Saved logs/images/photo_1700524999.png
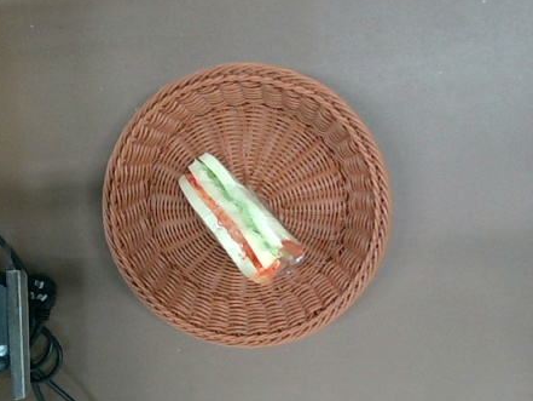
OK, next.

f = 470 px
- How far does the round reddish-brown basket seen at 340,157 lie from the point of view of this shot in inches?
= 19.6
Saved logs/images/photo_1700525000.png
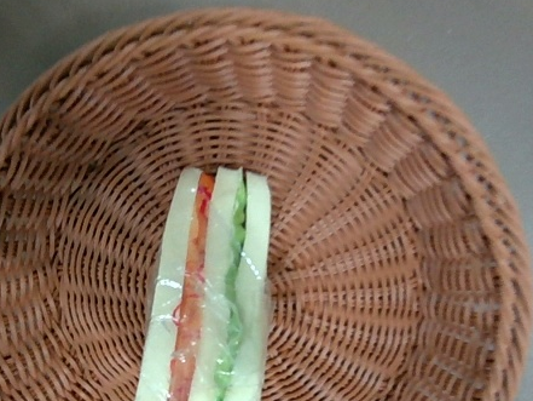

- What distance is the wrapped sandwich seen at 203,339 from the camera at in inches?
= 7.5
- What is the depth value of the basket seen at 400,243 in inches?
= 10.2
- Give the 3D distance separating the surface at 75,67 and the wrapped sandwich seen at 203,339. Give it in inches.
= 5.4
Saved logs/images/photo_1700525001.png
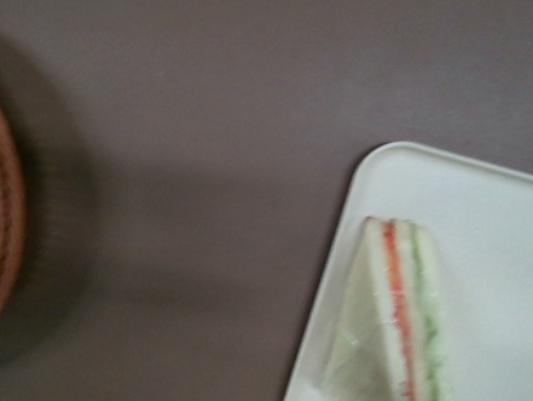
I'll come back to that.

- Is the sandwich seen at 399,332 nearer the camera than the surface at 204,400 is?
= yes
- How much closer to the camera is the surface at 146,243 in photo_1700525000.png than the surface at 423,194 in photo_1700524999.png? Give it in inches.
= 10.1
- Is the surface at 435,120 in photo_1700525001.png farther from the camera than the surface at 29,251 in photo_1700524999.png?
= no
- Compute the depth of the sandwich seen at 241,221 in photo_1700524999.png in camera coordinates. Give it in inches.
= 17.0
